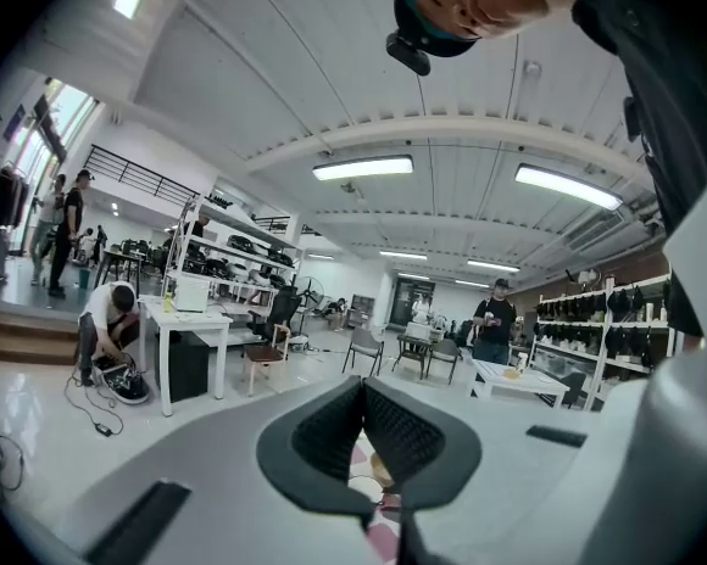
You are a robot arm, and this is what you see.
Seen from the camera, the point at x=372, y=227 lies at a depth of 14.0 ft.
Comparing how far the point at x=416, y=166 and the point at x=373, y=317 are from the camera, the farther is the point at x=373, y=317.
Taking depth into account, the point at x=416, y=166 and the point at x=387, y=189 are 2.4 ft apart.
